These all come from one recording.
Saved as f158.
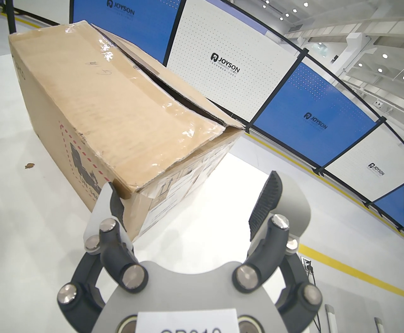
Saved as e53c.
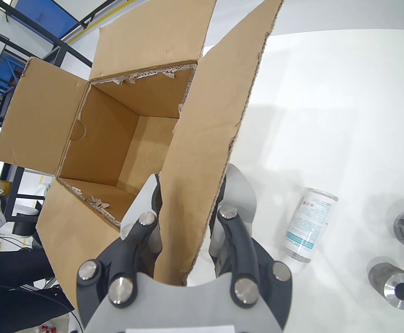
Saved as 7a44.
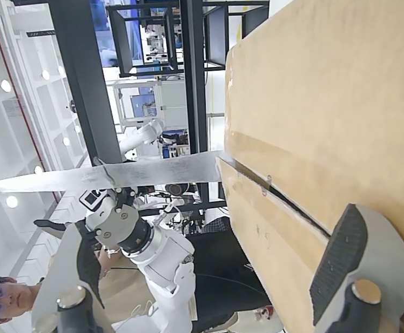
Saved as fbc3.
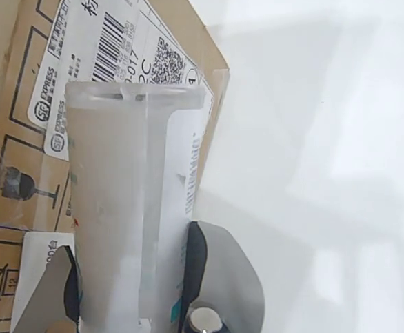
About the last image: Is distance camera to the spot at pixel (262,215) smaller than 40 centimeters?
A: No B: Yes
B

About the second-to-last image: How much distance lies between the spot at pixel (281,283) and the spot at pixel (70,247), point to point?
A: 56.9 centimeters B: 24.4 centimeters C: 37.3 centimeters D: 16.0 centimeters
D

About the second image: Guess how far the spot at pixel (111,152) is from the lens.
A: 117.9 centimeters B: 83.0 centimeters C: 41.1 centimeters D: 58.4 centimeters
C

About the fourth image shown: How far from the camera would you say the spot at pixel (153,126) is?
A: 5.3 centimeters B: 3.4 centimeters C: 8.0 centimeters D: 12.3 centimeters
C

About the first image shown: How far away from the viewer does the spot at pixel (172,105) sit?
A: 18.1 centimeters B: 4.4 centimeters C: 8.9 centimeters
A

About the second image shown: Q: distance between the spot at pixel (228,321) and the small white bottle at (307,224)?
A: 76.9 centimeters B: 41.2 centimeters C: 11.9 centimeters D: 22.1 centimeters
D

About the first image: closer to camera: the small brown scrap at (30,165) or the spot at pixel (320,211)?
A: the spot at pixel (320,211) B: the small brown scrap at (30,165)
B

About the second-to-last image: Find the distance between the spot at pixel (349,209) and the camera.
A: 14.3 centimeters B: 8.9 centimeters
B

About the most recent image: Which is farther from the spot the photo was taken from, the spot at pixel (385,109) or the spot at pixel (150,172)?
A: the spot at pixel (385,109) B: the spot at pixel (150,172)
A

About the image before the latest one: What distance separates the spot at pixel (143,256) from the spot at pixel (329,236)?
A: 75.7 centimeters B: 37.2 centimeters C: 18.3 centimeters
B

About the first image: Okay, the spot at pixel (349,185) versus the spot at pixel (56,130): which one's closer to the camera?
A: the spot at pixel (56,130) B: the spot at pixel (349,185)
A

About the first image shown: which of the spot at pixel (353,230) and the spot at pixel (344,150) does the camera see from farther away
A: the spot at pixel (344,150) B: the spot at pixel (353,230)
A

